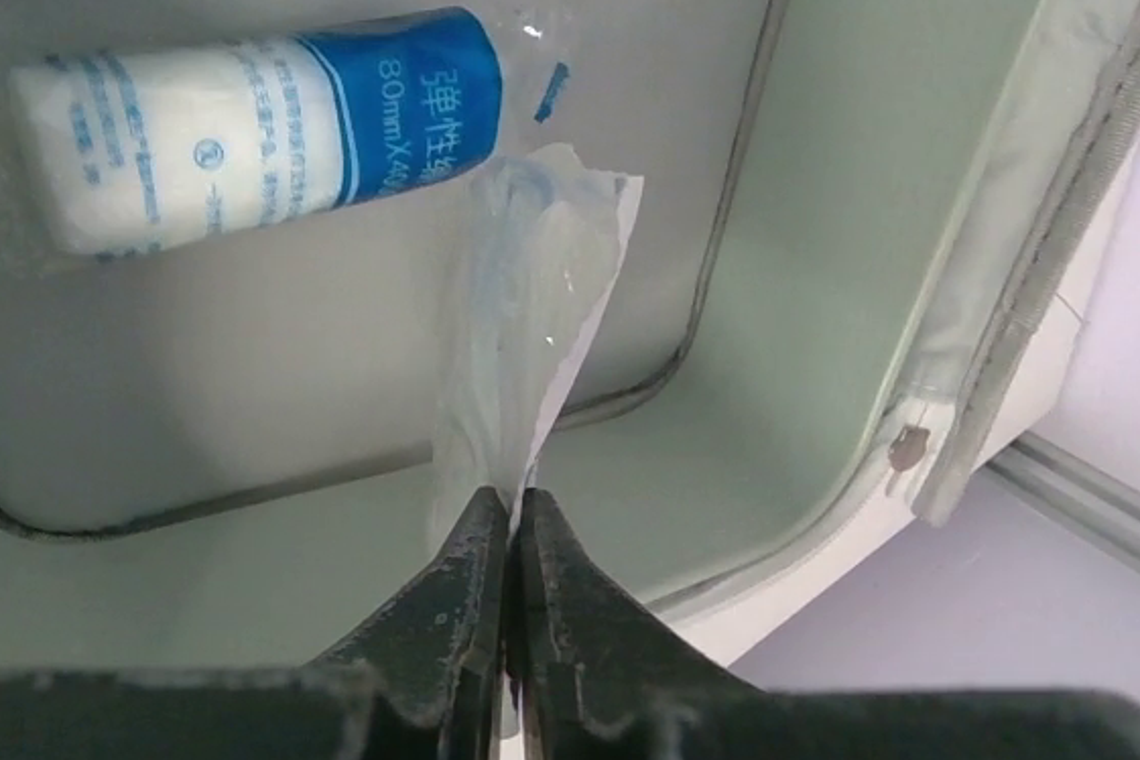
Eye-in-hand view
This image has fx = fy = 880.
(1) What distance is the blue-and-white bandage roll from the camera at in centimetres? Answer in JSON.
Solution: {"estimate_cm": 14.1}
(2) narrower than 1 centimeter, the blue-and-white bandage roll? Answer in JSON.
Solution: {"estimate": false}
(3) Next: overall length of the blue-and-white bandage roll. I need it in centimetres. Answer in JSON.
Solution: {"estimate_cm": 8.5}
